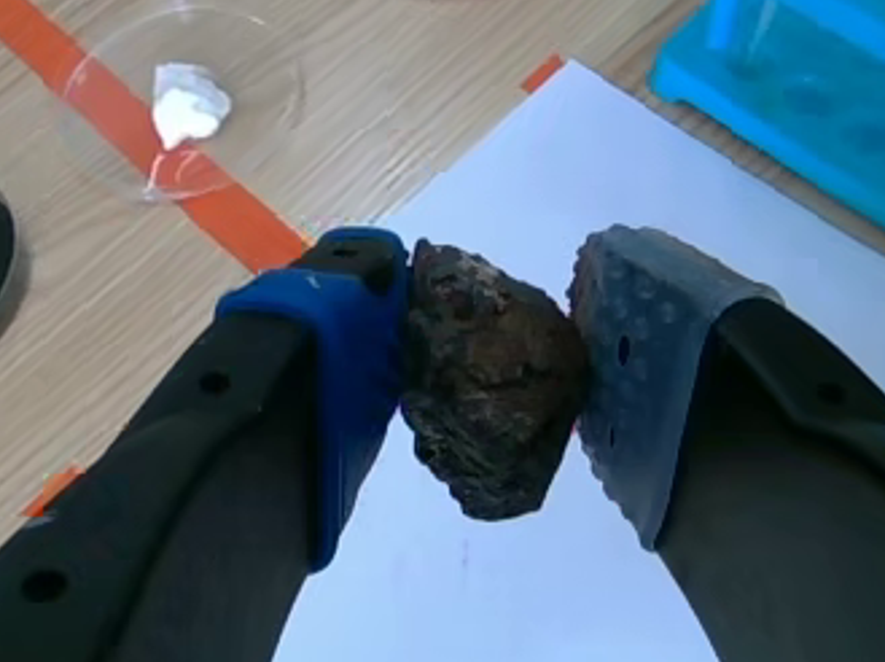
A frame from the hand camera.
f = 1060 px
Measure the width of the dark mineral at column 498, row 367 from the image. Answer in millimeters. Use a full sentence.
Edge to edge, the dark mineral at column 498, row 367 spans 24 millimeters.
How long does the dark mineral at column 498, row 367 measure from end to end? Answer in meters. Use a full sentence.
Lengthwise, the dark mineral at column 498, row 367 comes in at around 0.034 meters.
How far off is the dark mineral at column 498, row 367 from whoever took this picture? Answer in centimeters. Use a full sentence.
Measured from the camera, the dark mineral at column 498, row 367 is 13.6 centimeters away.
